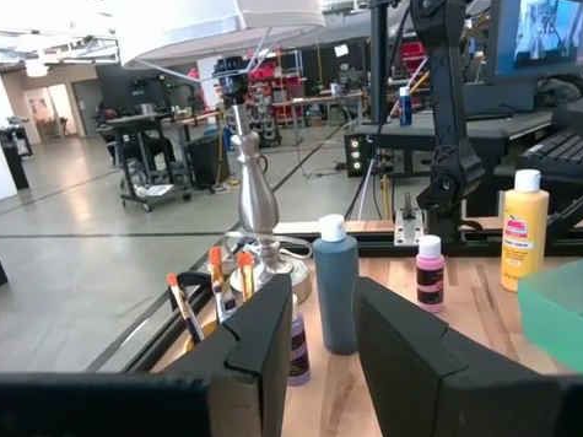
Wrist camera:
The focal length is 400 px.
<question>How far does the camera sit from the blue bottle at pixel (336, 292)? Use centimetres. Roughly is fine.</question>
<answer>44</answer>
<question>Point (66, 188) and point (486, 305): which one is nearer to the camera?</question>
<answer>point (486, 305)</answer>
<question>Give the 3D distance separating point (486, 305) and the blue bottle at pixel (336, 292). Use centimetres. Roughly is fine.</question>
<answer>22</answer>
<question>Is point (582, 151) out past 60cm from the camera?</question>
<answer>yes</answer>
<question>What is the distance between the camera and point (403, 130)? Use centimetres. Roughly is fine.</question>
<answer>106</answer>
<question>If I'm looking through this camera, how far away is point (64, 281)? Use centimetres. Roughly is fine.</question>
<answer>279</answer>
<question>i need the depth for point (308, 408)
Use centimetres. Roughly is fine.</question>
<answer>40</answer>
